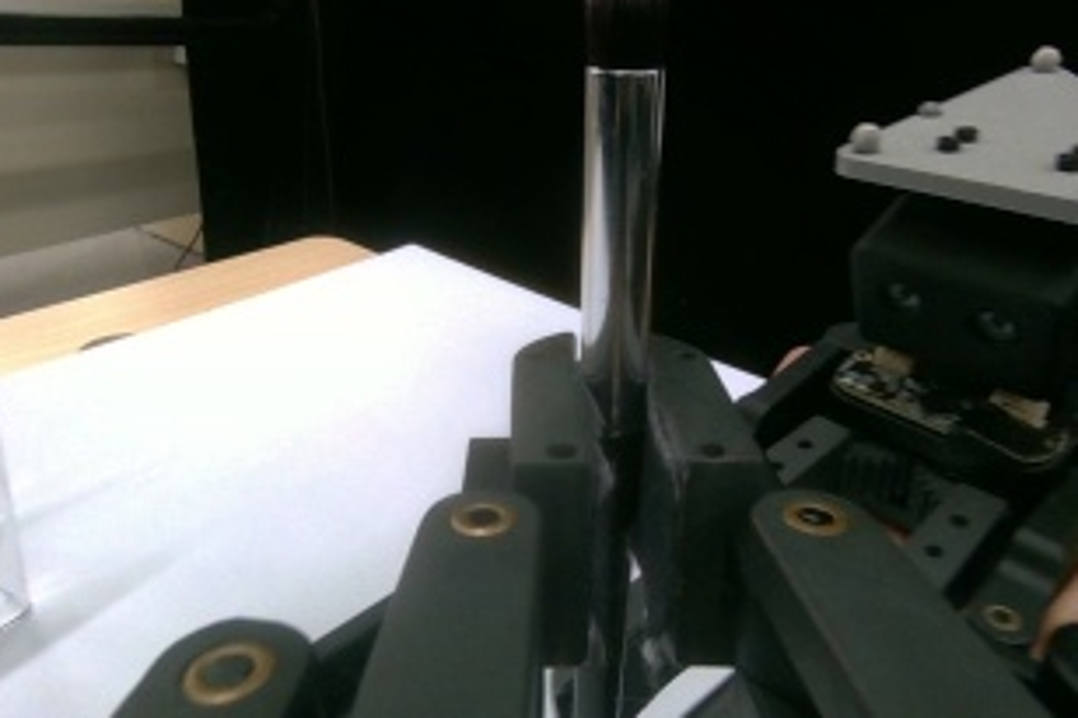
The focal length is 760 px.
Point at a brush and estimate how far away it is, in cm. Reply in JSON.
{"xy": [621, 141], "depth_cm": 8.2}
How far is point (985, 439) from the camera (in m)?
0.154
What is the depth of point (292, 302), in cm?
51.2
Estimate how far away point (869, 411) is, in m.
0.170
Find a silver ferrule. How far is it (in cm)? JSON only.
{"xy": [621, 96], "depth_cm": 8.0}
